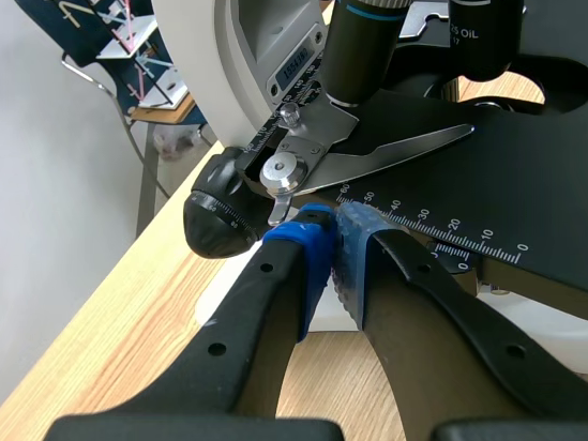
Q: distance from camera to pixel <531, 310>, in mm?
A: I'd say 216 mm.
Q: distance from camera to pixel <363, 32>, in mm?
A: I'd say 119 mm.
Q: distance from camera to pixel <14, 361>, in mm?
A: I'd say 999 mm.
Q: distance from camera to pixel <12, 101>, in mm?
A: I'd say 1093 mm.
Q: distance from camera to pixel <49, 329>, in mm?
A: I'd say 1086 mm.
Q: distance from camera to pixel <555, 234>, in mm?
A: I'd say 111 mm.
